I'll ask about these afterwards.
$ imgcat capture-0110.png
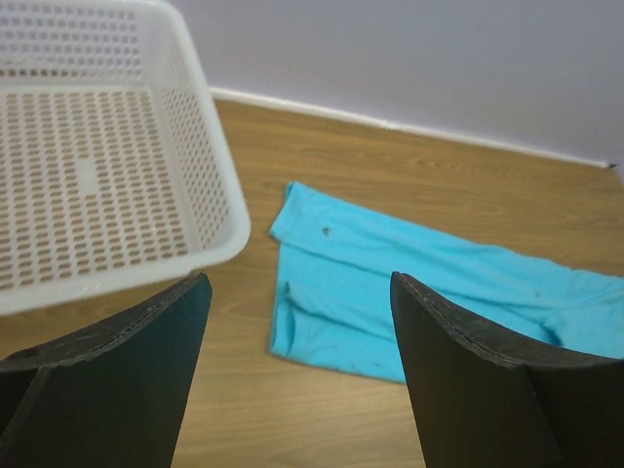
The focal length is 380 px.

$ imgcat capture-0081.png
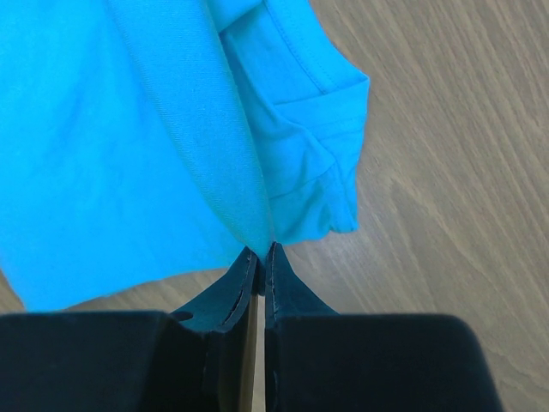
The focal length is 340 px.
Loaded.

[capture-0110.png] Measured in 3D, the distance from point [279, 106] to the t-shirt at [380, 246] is 26 cm.
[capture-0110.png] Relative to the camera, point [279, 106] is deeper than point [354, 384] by 17 cm.
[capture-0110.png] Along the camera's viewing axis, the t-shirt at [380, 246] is 50 cm out.
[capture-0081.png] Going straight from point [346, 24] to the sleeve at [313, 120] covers 6 cm.
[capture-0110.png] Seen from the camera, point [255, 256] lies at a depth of 45 cm.
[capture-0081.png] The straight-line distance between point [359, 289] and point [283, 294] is 15 cm.
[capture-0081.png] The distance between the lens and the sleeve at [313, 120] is 20 cm.
